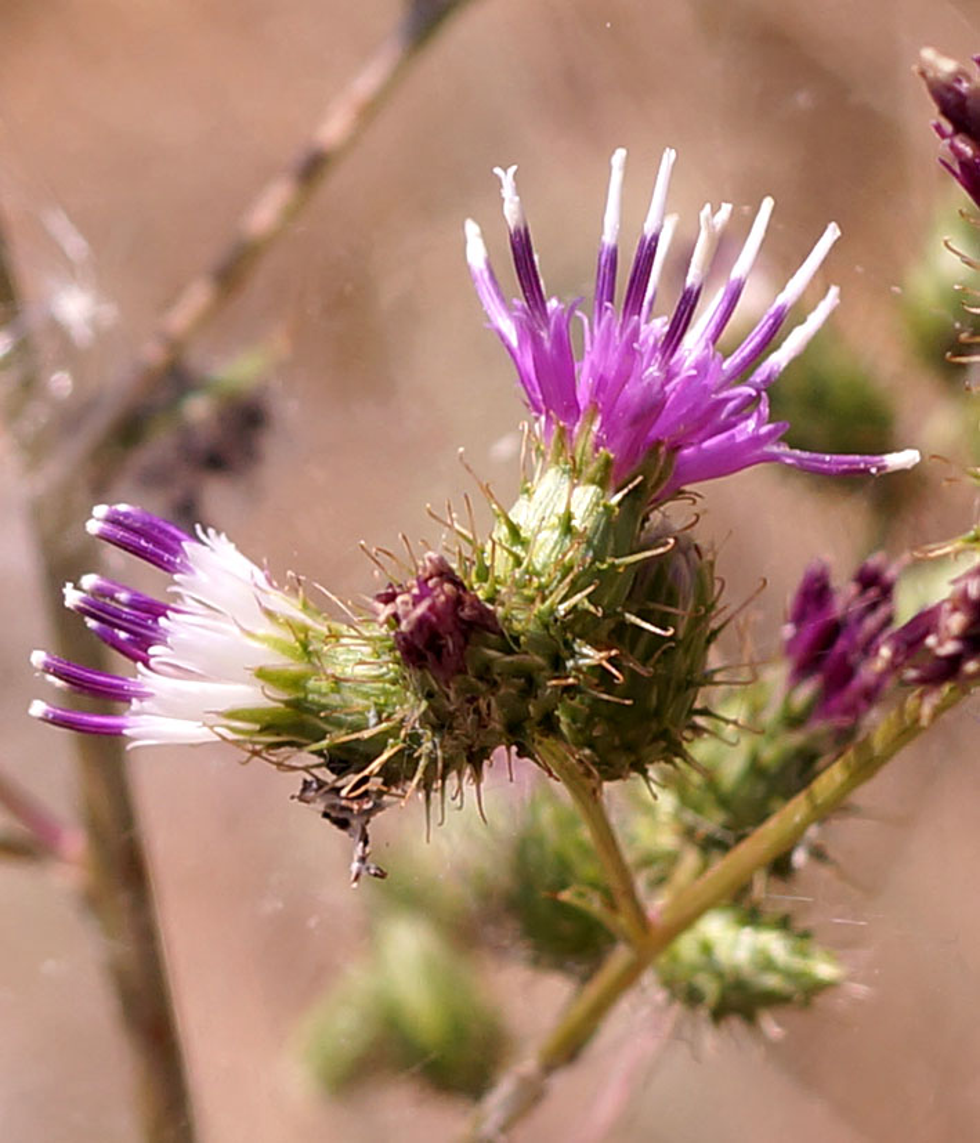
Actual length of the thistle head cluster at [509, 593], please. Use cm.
close to 3.6cm
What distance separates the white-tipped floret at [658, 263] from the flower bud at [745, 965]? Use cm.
3.7cm
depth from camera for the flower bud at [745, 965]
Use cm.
Its depth is about 10.1cm.
